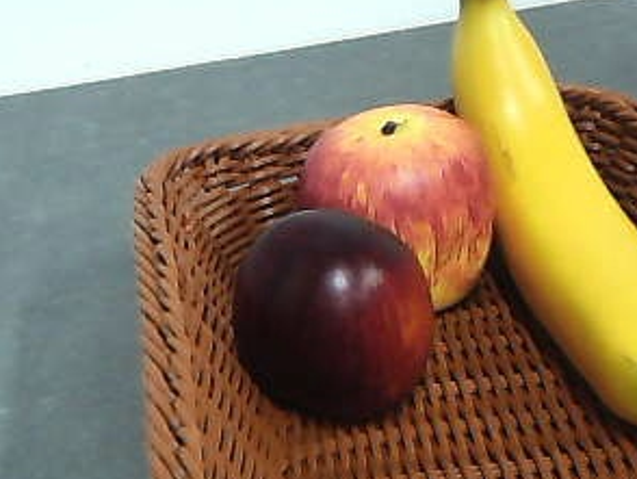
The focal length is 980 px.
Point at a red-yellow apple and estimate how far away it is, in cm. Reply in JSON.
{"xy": [401, 165], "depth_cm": 32.9}
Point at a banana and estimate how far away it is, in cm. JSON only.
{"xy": [633, 328], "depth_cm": 28.6}
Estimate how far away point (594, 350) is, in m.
0.295
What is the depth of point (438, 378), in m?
0.336
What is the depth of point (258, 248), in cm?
31.9
